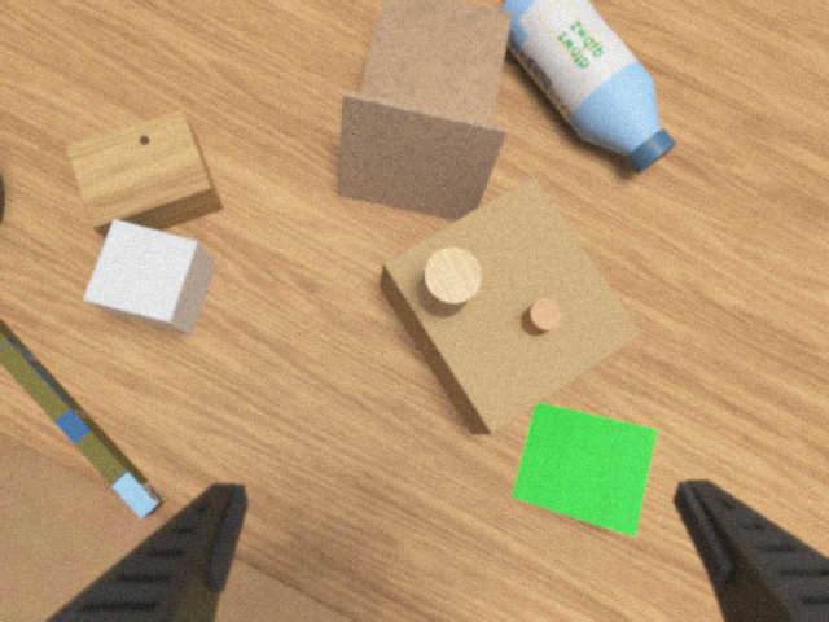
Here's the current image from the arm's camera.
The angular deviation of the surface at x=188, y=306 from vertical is 0°.
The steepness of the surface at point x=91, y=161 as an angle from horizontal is 0°.
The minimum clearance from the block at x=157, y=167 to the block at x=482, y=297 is 11.2 cm.
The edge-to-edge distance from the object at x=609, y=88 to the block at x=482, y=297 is 6.4 cm.
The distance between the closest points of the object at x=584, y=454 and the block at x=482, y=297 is 0.5 cm.
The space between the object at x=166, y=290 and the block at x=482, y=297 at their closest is 10.4 cm.
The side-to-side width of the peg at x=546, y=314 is 1.7 cm.
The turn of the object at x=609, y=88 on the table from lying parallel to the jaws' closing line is 54°.
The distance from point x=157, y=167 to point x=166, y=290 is 8.0 cm.
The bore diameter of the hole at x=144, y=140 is 0.6 cm.
